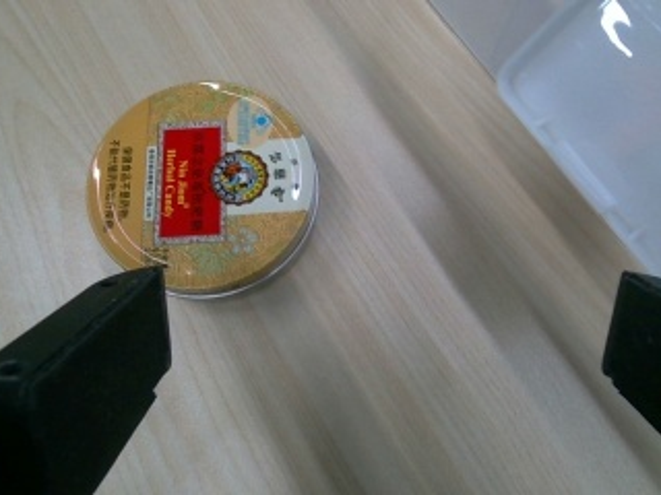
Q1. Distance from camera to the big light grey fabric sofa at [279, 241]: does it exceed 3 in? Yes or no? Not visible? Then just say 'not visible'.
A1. not visible

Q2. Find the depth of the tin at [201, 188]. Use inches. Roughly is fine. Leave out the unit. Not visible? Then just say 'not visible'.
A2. 5

